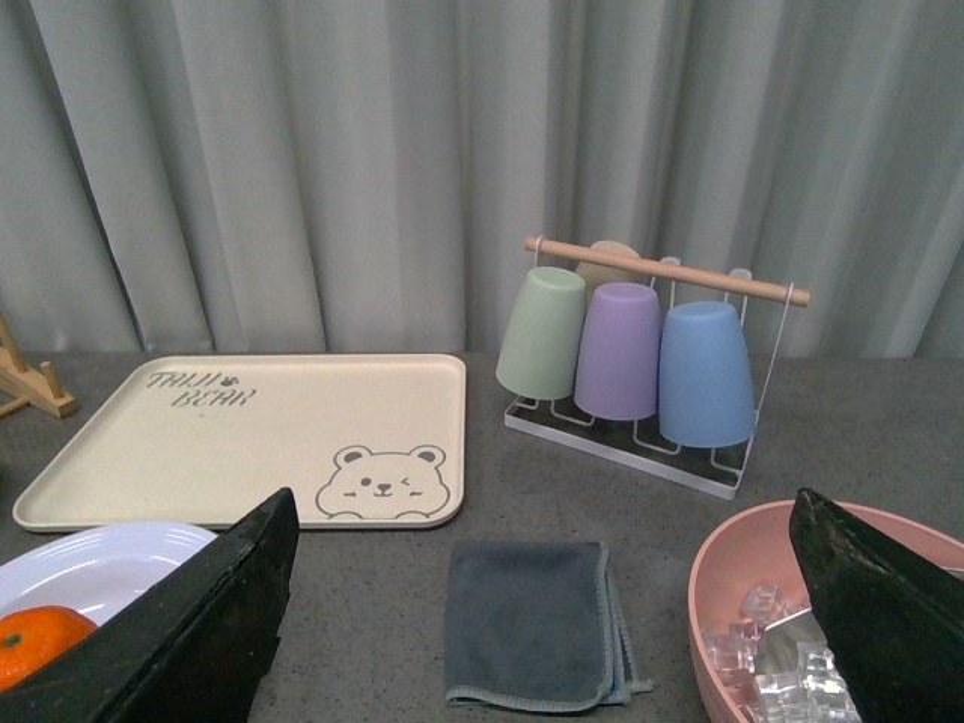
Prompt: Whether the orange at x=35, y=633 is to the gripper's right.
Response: No

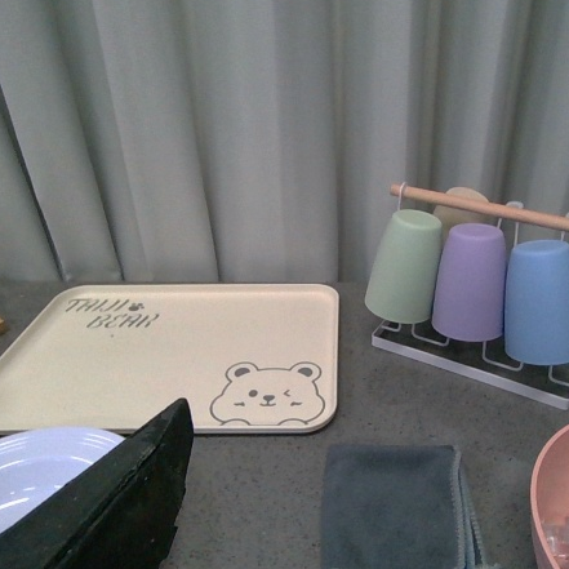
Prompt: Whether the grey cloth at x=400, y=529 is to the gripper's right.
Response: Yes

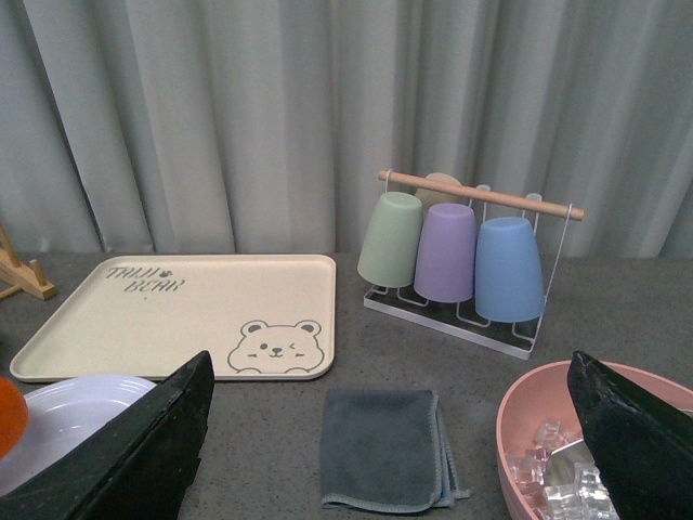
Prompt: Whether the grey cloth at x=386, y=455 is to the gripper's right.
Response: Yes

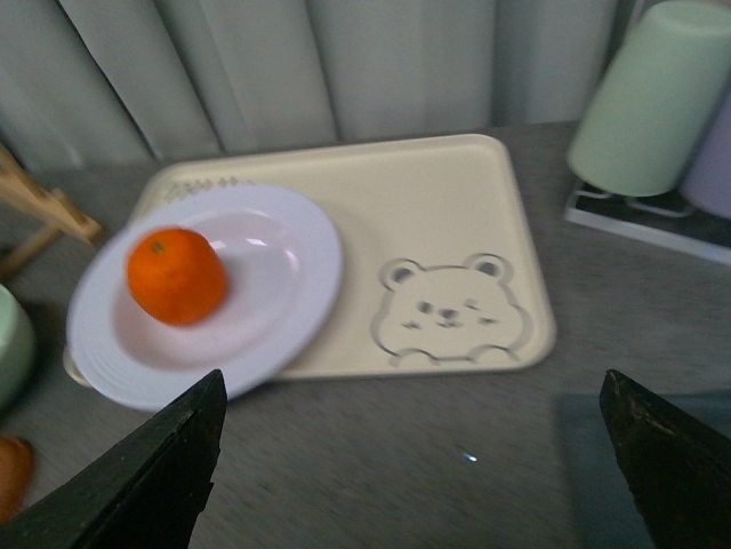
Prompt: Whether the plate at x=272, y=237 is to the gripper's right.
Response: No

